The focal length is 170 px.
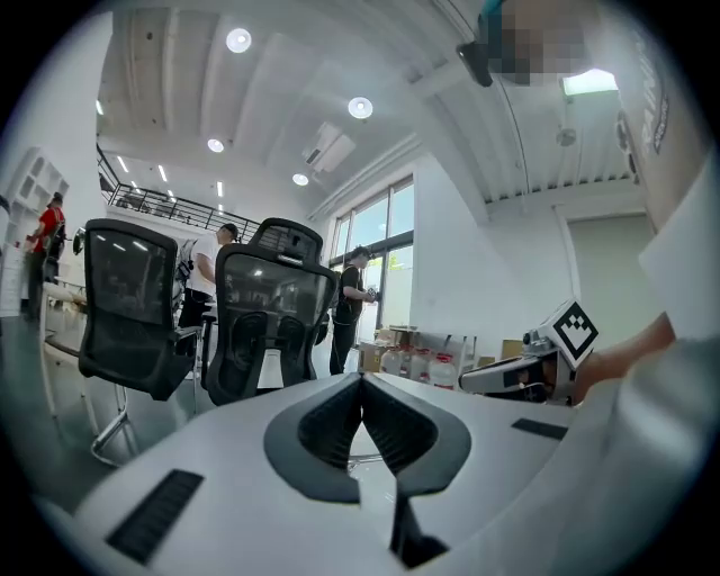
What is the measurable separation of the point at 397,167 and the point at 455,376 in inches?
169.68

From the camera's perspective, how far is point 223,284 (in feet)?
1.70

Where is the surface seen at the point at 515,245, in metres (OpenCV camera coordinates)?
(2.049, -0.582, 1.737)

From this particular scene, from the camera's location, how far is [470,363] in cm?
164.6

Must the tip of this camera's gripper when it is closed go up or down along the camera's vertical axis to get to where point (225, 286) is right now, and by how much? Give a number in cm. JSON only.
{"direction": "up", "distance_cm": 6.6}

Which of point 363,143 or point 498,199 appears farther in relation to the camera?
point 363,143

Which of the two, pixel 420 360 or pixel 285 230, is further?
pixel 420 360

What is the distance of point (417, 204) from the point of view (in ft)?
10.08

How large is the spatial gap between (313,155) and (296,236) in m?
4.36

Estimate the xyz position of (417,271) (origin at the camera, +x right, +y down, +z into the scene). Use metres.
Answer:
(1.014, -0.319, 2.878)

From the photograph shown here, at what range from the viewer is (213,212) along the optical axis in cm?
381.6

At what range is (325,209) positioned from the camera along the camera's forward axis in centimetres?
551.1

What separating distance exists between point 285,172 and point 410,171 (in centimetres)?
387.0

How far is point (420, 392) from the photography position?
78 millimetres

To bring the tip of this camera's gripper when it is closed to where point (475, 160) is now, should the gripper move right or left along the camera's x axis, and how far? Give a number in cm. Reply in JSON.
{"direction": "right", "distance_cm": 128.6}

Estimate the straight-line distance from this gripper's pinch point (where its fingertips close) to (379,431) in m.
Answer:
0.04

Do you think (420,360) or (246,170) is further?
(246,170)

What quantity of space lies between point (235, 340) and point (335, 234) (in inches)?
219.43

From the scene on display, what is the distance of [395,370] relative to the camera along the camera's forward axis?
2.04 meters

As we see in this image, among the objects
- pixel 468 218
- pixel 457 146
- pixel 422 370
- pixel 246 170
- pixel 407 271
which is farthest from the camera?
pixel 246 170

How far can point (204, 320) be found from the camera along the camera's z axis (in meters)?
0.65

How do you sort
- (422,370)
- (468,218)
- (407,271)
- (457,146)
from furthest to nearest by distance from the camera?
(407,271), (468,218), (422,370), (457,146)

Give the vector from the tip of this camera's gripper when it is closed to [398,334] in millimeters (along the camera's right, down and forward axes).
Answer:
(568, 615, 2335)

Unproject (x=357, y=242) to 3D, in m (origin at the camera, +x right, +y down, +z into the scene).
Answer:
(-0.083, -1.381, 4.824)

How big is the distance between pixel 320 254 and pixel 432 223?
2.66 m

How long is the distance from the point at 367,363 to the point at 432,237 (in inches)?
91.98

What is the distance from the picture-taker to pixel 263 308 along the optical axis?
2.081ft
